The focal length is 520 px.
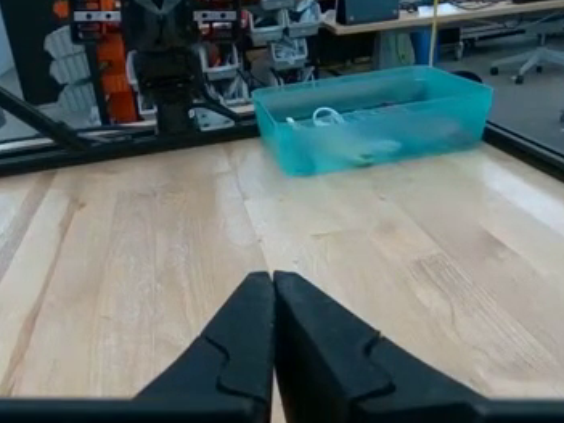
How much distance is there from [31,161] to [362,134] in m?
0.461

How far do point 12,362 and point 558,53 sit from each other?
203.33 inches

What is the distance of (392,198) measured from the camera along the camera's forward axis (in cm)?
53.5

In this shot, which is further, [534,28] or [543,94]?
[534,28]

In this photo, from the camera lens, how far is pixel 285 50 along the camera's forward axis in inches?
95.93

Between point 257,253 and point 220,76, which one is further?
point 220,76

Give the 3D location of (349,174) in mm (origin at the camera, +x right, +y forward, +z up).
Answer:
(73, 598, 42)

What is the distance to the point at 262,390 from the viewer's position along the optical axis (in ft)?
0.197

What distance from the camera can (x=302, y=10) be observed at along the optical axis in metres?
2.401

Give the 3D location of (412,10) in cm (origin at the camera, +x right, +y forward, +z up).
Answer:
(62.8, 261.2, 98.8)

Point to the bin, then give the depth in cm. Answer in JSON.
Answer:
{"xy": [373, 118], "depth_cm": 59.5}

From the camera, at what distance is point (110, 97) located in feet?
9.447

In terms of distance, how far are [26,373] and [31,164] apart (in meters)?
0.451

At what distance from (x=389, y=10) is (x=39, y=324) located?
2.424 meters

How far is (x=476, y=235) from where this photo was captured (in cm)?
45.9

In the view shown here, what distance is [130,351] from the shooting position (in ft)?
1.147

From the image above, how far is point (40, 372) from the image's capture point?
0.335 metres

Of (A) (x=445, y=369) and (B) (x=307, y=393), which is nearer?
(B) (x=307, y=393)
